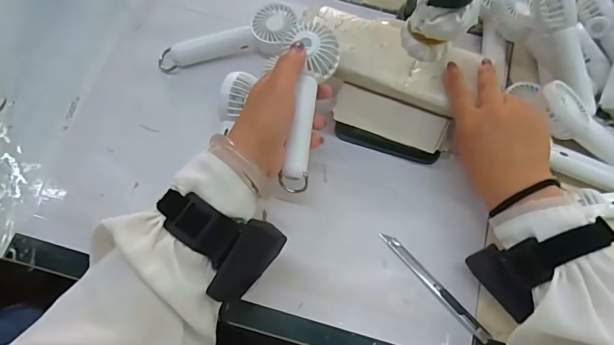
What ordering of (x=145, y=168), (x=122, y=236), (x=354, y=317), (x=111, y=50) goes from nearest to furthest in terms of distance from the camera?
(x=122, y=236) < (x=354, y=317) < (x=145, y=168) < (x=111, y=50)

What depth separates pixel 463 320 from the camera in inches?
14.53

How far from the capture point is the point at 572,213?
303 mm

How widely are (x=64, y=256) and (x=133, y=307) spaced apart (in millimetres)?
152

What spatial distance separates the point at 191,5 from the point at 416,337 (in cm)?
46.0

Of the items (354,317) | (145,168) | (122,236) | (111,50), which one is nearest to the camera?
(122,236)

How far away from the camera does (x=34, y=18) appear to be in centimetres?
49.6

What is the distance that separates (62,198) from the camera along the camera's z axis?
41.5cm

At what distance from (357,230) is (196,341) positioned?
18.1cm

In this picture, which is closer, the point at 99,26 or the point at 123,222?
the point at 123,222

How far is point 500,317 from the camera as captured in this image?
36.4cm

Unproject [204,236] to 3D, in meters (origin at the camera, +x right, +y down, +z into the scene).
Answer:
(-0.078, 0.049, 0.309)

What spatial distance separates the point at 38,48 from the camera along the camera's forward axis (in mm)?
480

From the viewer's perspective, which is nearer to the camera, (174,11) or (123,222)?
(123,222)

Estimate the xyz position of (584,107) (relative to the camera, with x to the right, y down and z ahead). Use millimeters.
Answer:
(285, -66, 399)

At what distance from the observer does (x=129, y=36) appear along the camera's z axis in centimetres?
48.9

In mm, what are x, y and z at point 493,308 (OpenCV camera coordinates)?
(179, 130, 370)

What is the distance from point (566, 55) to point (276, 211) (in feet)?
1.12

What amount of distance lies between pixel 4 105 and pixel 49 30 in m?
0.10

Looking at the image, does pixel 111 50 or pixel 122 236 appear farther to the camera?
pixel 111 50

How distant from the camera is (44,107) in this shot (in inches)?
17.85

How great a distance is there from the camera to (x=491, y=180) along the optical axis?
337 mm

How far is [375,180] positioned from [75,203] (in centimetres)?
30.7
